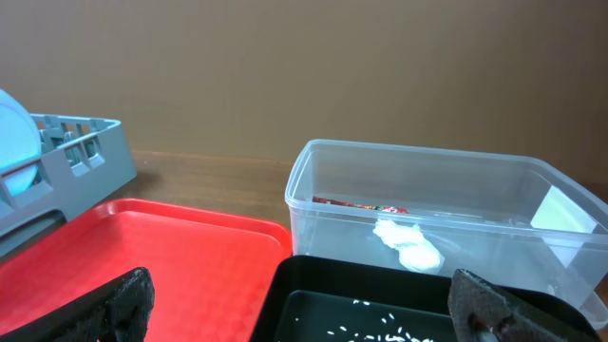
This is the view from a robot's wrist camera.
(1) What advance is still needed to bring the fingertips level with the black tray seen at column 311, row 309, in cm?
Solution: 15.0
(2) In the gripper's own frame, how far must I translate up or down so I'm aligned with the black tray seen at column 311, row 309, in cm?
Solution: down 18.2
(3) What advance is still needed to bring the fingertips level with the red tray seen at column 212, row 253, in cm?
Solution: 22.8
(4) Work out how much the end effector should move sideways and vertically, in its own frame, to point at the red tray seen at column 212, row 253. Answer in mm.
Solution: left 110, down 178
